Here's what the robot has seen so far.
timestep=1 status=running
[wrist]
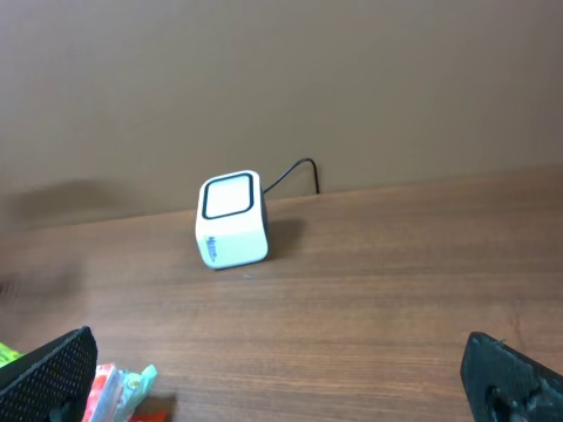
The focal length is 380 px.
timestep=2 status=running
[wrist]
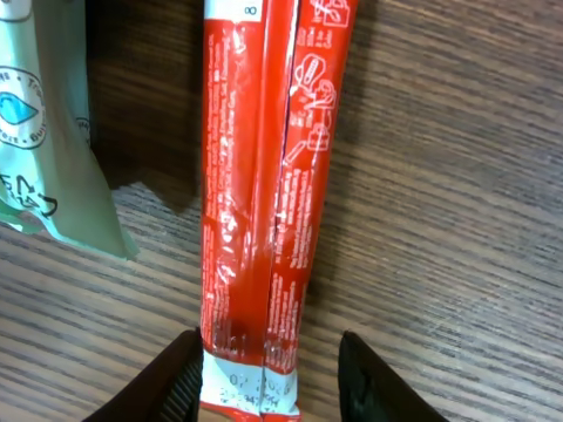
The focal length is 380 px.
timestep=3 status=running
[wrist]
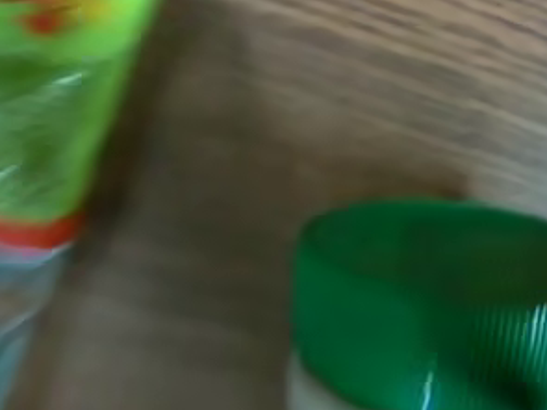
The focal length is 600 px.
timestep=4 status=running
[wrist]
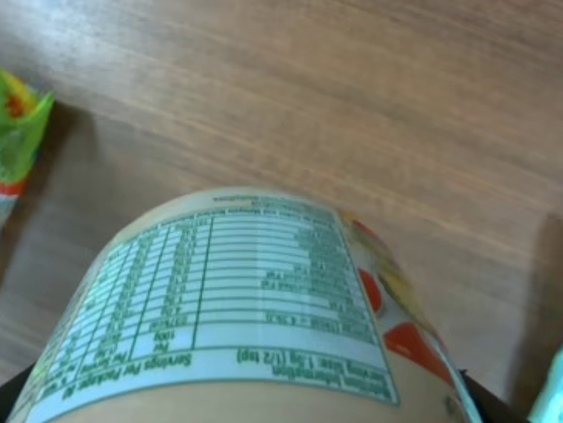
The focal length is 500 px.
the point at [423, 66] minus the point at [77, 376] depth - 21.7 cm.
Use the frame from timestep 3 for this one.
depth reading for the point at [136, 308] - 15.9 cm.
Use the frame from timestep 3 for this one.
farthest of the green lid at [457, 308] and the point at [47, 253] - The point at [47, 253].
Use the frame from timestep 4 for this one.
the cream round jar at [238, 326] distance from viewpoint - 6.1 cm.
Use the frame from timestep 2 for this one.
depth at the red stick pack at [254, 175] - 7.9 cm.
